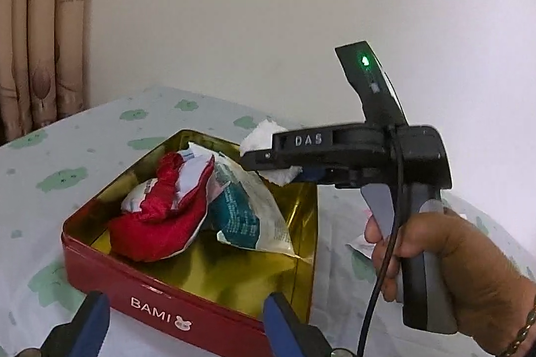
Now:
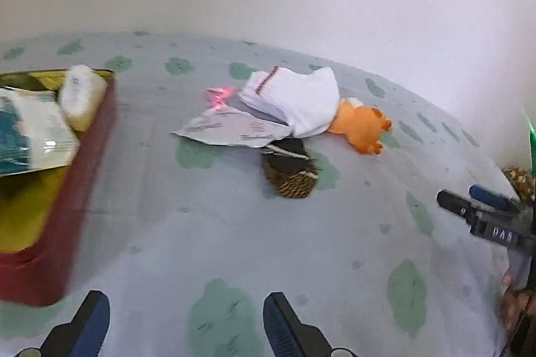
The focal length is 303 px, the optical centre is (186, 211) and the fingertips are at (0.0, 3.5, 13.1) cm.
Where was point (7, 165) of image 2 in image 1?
[241, 238]
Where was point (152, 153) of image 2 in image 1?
[335, 259]
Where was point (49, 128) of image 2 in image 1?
[271, 215]
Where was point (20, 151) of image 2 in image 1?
[252, 230]
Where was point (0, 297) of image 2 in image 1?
[221, 354]
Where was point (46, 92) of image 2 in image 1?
[250, 171]
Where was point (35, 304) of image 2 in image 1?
out of view
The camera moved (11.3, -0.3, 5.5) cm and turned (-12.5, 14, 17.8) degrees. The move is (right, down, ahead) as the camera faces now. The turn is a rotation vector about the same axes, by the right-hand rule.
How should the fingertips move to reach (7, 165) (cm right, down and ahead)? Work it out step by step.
Match in image 1: (241, 238)
Lens distortion: too large to triangulate
Depth ≈ 19.4 cm
Right of the camera ≈ -13.2 cm
Down from the camera ≈ -3.4 cm
Offset = (right, down, depth) − fingertips = (-13.2, -3.4, 19.4) − (0.0, 3.5, 13.1) = (-13.2, -6.9, 6.3) cm
If I closed now, would that point be between the fingertips? no
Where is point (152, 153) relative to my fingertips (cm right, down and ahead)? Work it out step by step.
Match in image 1: (335, 259)
Lens distortion: too large to triangulate
Depth ≈ 27.0 cm
Right of the camera = (x − centre x) × depth ÷ focal length = (152 − 186) × 27.0 ÷ 303 = -3.0 cm
Down from the camera = (y − centre y) × depth ÷ focal length = (153 − 211) × 27.0 ÷ 303 = -5.2 cm
Offset = (right, down, depth) − fingertips = (-3.0, -5.2, 27.0) − (0.0, 3.5, 13.1) = (-3.0, -8.7, 13.9) cm
If I closed now, would that point be between the fingertips? no
